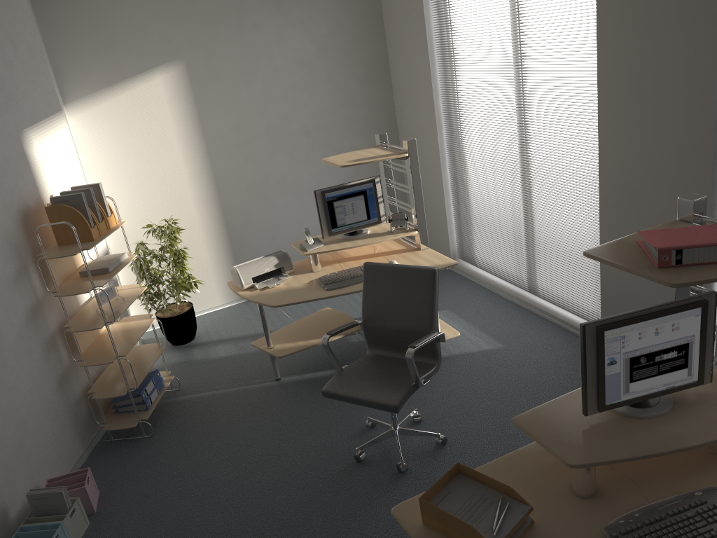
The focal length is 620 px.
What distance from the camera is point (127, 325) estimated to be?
4.50 m

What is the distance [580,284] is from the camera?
4.53 metres

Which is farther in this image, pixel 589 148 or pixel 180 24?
pixel 180 24

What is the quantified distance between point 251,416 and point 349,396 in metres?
1.20

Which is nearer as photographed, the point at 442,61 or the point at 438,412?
the point at 438,412

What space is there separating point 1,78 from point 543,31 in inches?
136

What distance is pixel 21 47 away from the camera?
4.04m

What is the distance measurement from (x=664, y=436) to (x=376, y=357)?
6.17 ft

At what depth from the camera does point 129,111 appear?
5.33 metres

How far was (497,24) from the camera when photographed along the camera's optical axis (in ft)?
15.6

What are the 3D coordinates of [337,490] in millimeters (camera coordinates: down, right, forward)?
(1239, -119, 3472)

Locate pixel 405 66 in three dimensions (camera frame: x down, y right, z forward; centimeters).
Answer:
(-192, 44, 589)

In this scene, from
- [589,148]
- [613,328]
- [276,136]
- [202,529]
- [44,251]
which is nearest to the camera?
[613,328]

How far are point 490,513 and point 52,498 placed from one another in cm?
250

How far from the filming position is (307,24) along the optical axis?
5.73 m

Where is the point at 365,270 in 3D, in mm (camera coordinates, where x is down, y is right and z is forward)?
(11, 40, 3734)

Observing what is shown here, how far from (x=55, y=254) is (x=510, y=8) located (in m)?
3.54

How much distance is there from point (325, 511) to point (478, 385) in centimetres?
141

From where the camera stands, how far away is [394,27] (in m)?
5.86

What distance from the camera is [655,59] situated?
3.34 m

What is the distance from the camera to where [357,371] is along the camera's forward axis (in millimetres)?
3575

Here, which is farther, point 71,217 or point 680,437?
point 71,217

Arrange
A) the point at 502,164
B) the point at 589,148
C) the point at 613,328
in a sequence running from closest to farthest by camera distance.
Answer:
the point at 613,328 → the point at 589,148 → the point at 502,164
